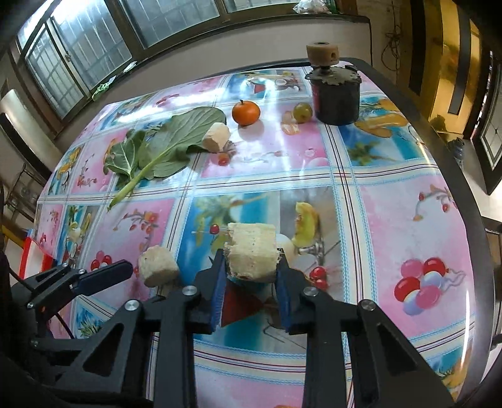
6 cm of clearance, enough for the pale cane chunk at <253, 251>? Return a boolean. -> true
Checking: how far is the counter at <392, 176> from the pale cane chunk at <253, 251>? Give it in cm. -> 13.1 cm
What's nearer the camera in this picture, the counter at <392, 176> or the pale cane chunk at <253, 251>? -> the pale cane chunk
